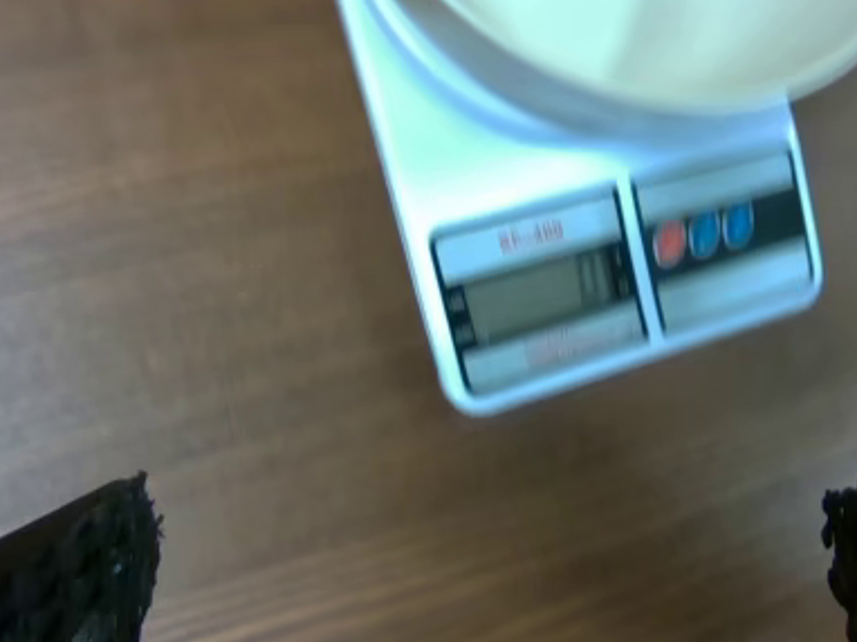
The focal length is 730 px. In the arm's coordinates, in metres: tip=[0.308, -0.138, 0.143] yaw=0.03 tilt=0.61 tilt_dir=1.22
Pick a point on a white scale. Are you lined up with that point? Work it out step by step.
White scale: pixel (606, 250)
Where the gripper would land if lowered straight down: (390, 414)
Gap right in the picture ≈ 0.070 m
Gap up in the picture ≈ 0.056 m
Picture right, in the arm's axes = (cos(yaw), sin(yaw)) = (cos(0.03), sin(0.03)) = (1.000, 0.030)
Picture up, in the arm's axes = (-sin(yaw), cos(yaw)) = (-0.030, 1.000)
Move = gap right × picture right + gap up × picture up = 0.070 × (1.000, 0.030) + 0.056 × (-0.030, 1.000) = (0.068, 0.058) m
Goal = tip + move = (0.308, -0.138) + (0.068, 0.058) = (0.376, -0.080) m
Distance to move = √(0.068² + 0.058²) = 0.089 m
Lined up (within 0.02 m)? 0.089 ≥ 0.02, so no
